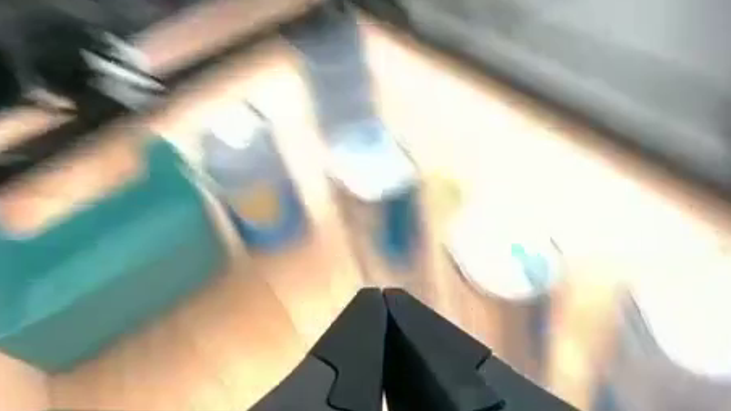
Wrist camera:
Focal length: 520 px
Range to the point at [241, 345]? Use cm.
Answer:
Approx. 39.1 cm
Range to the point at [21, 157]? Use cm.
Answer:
Approx. 61.1 cm
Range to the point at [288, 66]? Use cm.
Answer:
Approx. 65.0 cm
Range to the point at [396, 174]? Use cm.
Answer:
Approx. 29.2 cm
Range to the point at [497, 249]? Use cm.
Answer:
Approx. 24.6 cm
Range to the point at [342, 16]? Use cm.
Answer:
Approx. 38.3 cm
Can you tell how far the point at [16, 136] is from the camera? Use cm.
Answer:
Approx. 64.6 cm
